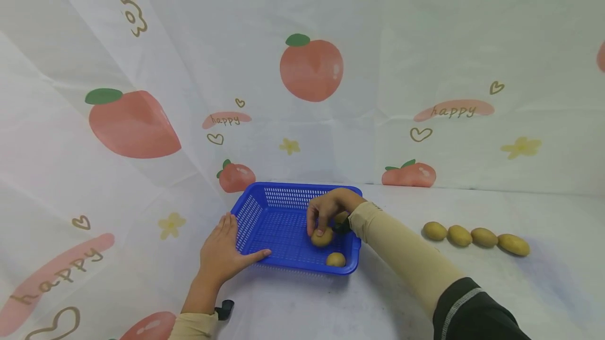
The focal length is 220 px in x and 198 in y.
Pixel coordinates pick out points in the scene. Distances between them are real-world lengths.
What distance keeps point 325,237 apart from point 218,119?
48.9 cm

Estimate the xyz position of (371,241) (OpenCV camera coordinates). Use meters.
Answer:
(0.132, 0.159, 0.442)

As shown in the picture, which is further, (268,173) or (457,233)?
(268,173)

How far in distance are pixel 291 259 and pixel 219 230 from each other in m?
0.199

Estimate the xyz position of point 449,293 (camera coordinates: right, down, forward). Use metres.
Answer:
(0.195, 0.186, 0.299)

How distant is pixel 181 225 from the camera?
21.93 inches

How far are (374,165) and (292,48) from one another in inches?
16.68

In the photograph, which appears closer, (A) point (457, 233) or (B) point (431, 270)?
(B) point (431, 270)

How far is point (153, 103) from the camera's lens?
43.1cm

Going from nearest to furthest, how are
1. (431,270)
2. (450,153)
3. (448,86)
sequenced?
1. (431,270)
2. (448,86)
3. (450,153)

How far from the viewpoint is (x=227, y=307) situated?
0.476 m

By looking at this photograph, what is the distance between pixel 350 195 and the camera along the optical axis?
1.683 feet

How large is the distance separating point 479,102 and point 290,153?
512 millimetres

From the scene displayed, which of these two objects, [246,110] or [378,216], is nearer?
[378,216]

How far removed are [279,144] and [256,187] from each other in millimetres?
172

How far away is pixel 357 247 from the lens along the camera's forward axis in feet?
1.531

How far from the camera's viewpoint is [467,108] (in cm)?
50.3

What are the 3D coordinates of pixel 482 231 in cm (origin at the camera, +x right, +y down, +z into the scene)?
(41.5, 16.2, 51.7)

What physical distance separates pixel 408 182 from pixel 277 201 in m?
0.424

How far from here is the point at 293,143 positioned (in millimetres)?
696

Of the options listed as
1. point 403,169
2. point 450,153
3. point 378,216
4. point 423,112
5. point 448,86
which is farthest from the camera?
point 403,169

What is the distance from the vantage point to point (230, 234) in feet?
1.702

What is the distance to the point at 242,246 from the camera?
0.610 metres
